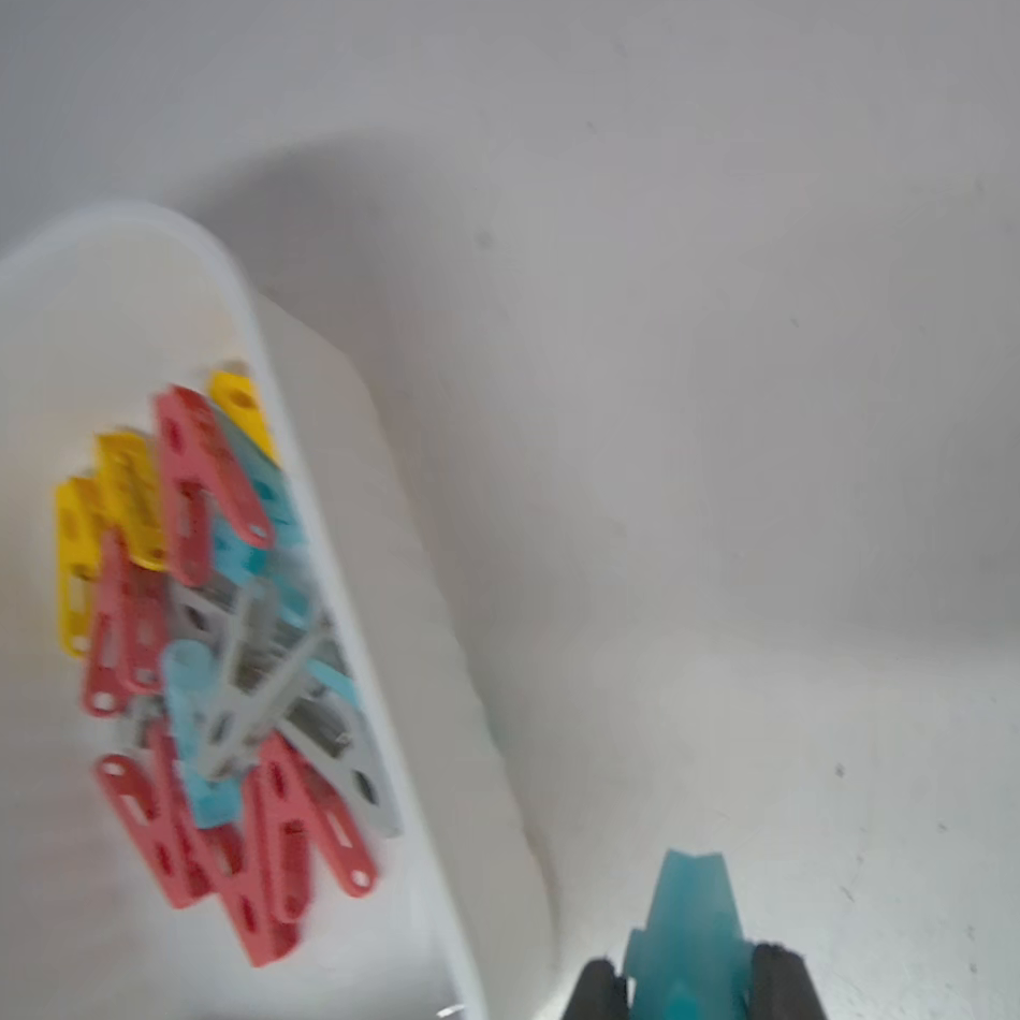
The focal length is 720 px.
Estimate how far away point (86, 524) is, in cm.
23.0
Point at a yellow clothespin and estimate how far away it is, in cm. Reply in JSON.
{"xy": [131, 499], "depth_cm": 22.4}
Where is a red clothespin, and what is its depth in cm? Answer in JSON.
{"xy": [303, 803], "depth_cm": 20.7}
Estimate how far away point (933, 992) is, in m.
0.182
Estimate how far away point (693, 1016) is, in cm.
8.0
